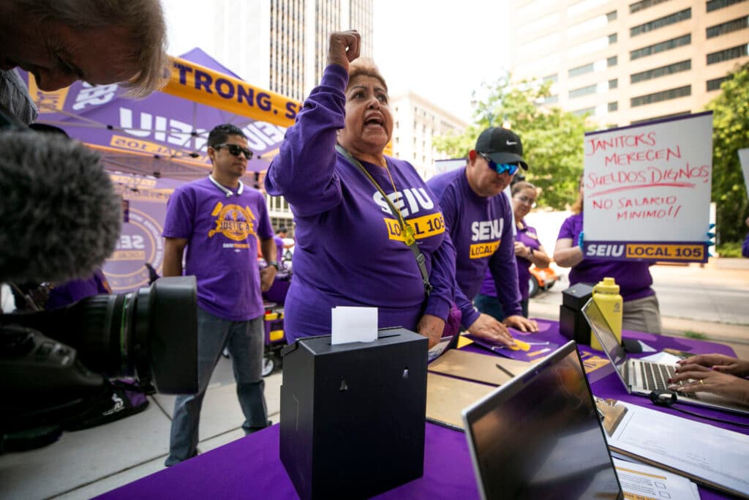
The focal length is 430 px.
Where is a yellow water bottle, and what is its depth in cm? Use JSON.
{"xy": [608, 308], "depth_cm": 141.0}
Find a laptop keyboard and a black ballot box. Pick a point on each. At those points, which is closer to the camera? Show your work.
Laptop keyboard: pixel (657, 376), depth ≈ 112.8 cm
Black ballot box: pixel (575, 313), depth ≈ 146.3 cm
Comparison: 112.8 < 146.3
Closer: laptop keyboard
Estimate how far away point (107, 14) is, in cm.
78.4
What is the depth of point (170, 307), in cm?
58.6
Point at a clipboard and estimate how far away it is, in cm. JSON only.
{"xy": [477, 367], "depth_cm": 113.7}
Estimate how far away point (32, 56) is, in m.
0.789
